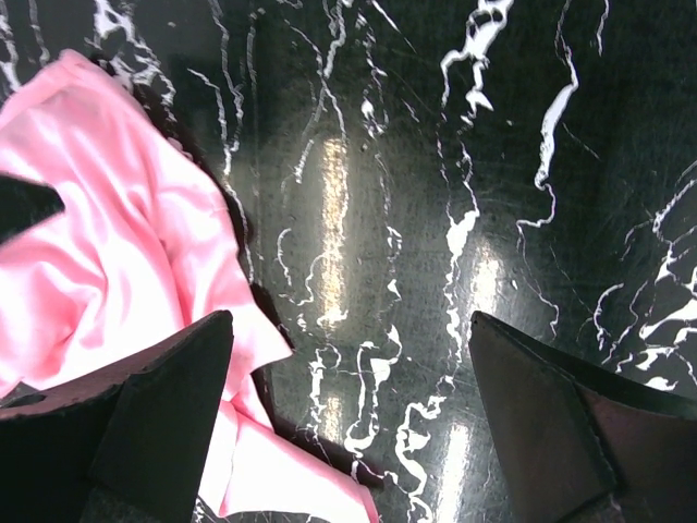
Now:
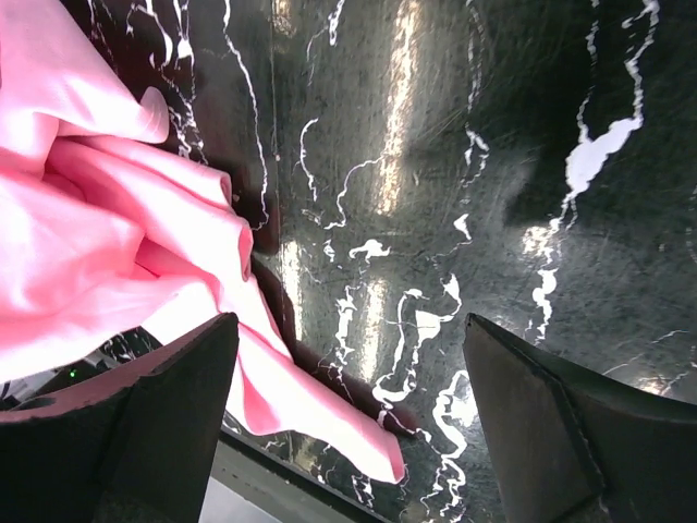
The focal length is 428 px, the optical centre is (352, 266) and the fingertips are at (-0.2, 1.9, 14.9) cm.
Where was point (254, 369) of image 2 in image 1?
[240, 447]
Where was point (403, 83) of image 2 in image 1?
[344, 201]
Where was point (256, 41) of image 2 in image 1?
[245, 183]
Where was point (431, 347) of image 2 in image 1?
[386, 388]
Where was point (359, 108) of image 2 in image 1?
[318, 219]
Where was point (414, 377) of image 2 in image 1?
[376, 420]
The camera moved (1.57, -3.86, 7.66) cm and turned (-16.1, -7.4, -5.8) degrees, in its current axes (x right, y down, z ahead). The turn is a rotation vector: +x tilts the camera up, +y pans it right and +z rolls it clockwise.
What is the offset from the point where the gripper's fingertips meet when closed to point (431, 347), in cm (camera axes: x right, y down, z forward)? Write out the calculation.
Same point in image 1: (386, 388)
Lens distortion: small
Corrected for the turn = (386, 388) rotated by (16.1, 7.4, 5.8) degrees = (434, 271)
Disparity in y = 271 − 347 = -76 px
Pixels from centre = 271 − 266 = 5 px
Depth = (focal length × move down − pixels from centre × move ahead) ÷ disparity = (428 × (-3.86) − 5 × 7.66) ÷ (-76) = (-1652.08 − 38.3) ÷ (-76) = -1690.38 ÷ (-76) = 22.2 cm
Right of the camera = (x − centre x) × depth ÷ focal length = (431 − 352) × 22.2 ÷ 428 = 4.1 cm
Down from the camera = (y − centre y) × depth ÷ focal length = (347 − 266) × 22.2 ÷ 428 = 4.2 cm
Offset = (right, down, depth) − fingertips = (4.1, 4.2, 22.2) − (-0.2, 1.9, 14.9) = (4.3, 2.3, 7.3) cm
Is that point where the fingertips would close? no
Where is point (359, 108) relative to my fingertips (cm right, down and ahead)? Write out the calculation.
Same point in image 1: (318, 219)
Lens distortion: small
Corrected for the turn = (318, 219) rotated by (16.1, 7.4, 5.8) degrees = (385, 89)
Disparity in x = 385 − 359 = 26 px
Pixels from centre = 385 − 352 = 33 px
Depth = (focal length × move right − pixels from centre × move ahead) ÷ disparity = (428 × 1.57 − 33 × 7.66) ÷ 26 = (671.96 − 252.78) ÷ 26 = 419.18 ÷ 26 = 16.1 cm
Right of the camera = (x − centre x) × depth ÷ focal length = (359 − 352) × 16.1 ÷ 428 = 0.3 cm
Down from the camera = (y − centre y) × depth ÷ focal length = (108 − 266) × 16.1 ÷ 428 = -5.9 cm
Offset = (right, down, depth) − fingertips = (0.3, -5.9, 16.1) − (-0.2, 1.9, 14.9) = (0.5, -7.8, 1.2) cm
Is that point where the fingertips would close? no
